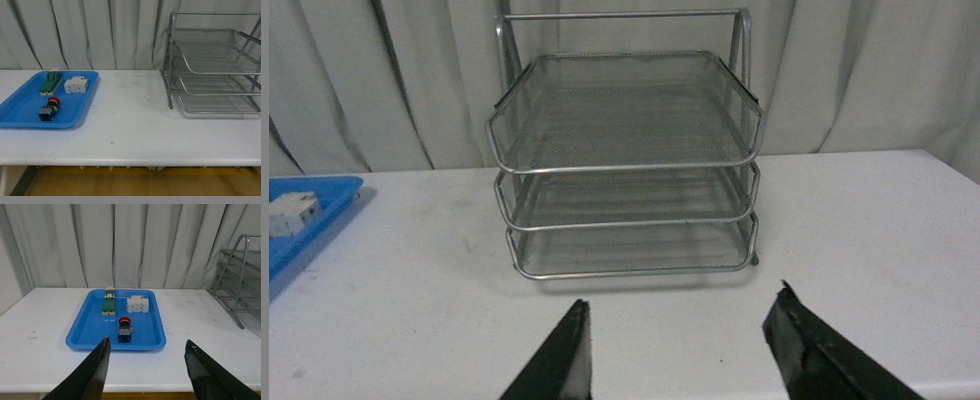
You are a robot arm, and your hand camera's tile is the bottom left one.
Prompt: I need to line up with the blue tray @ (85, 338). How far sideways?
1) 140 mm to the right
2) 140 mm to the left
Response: 2

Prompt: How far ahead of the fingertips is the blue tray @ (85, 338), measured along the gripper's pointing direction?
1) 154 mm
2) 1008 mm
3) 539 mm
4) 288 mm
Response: 4

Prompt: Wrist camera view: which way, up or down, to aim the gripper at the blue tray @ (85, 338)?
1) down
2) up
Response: 1

